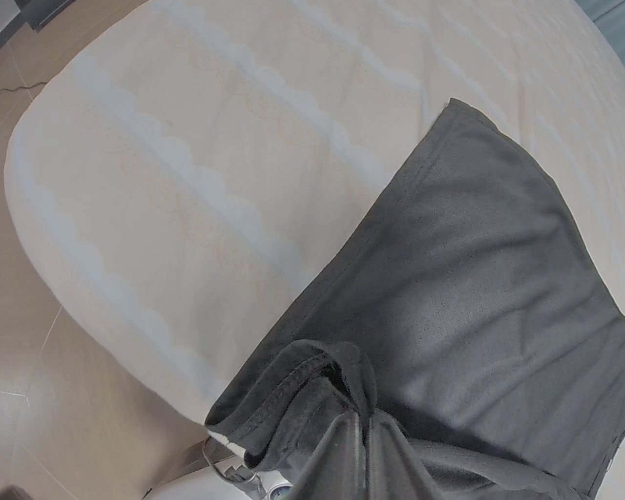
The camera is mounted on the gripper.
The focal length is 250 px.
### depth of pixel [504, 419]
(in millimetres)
About 129 mm.

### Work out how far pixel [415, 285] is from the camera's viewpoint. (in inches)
It's about 5.5 in away.

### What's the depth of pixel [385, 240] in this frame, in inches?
The depth is 5.6 in.

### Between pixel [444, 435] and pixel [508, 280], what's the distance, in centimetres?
They're about 11.9 cm apart.

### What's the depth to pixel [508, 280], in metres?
Close to 0.144 m.

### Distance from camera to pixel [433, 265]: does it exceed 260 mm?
nope

